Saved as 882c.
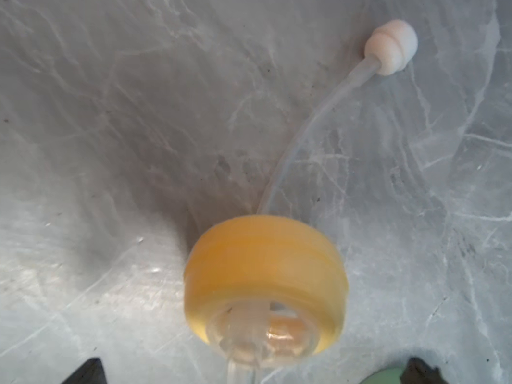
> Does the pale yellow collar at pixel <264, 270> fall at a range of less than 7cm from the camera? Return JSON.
{"estimate": false}
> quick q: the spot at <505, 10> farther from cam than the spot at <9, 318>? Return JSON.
{"estimate": true}
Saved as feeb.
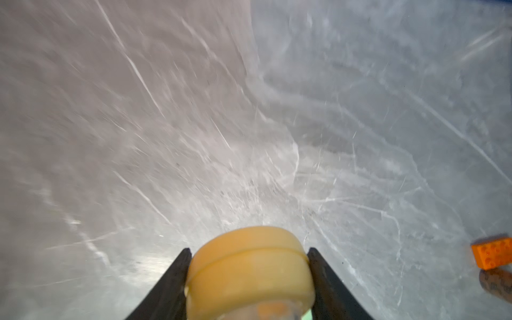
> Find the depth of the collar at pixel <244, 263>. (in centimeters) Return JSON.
{"estimate_cm": 6.6}
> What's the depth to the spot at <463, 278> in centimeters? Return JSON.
{"estimate_cm": 28.1}
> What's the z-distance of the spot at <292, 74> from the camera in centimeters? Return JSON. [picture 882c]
{"estimate_cm": 13.2}
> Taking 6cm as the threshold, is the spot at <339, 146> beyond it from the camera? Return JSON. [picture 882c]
{"estimate": true}
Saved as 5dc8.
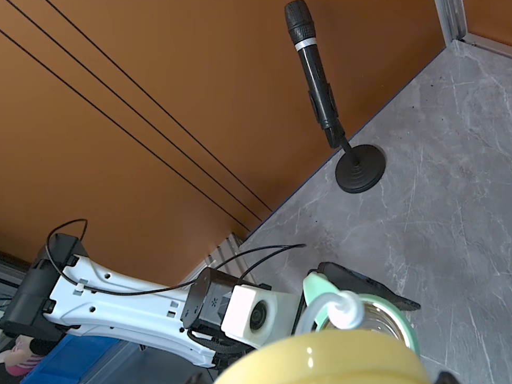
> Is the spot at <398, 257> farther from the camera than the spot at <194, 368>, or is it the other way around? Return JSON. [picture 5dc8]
{"estimate": "spot at <194, 368>"}
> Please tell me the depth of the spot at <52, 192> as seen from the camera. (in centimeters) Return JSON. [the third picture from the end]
{"estimate_cm": 11.5}
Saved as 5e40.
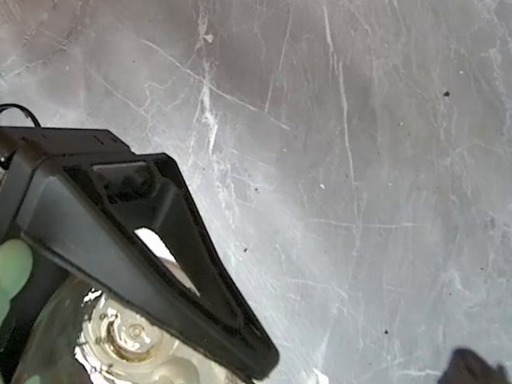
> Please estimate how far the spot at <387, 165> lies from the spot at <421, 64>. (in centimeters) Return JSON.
{"estimate_cm": 7.2}
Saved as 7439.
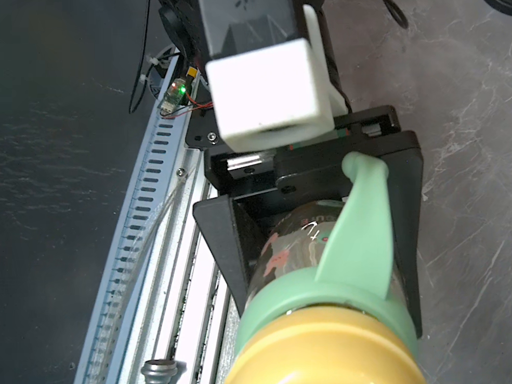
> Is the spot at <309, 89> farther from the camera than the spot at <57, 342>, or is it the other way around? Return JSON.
{"estimate": "spot at <57, 342>"}
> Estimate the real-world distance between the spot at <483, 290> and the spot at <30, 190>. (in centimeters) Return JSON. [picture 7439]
{"estimate_cm": 51.4}
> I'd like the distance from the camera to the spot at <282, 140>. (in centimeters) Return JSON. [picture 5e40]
{"estimate_cm": 40.6}
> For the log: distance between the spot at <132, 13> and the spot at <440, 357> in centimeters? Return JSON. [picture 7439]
{"estimate_cm": 56.4}
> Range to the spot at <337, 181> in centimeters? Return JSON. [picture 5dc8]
{"estimate_cm": 76.1}
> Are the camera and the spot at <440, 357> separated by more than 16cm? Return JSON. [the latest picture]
{"estimate": true}
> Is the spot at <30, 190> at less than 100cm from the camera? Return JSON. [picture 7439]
{"estimate": true}
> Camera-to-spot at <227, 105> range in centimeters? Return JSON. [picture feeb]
{"estimate_cm": 31.5}
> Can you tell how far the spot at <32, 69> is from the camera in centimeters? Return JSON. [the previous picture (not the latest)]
{"estimate_cm": 42.9}
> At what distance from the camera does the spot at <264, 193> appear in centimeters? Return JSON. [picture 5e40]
{"estimate_cm": 41.3}
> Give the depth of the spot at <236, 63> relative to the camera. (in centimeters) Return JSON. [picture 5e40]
{"estimate_cm": 40.5}
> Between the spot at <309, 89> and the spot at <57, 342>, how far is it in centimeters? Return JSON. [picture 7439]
{"estimate_cm": 40.3}
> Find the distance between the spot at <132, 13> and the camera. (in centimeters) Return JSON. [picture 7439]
{"estimate_cm": 54.9}
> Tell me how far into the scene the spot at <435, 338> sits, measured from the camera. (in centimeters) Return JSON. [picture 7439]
{"estimate_cm": 30.3}
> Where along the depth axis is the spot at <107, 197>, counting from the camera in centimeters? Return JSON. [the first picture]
{"estimate_cm": 12.1}
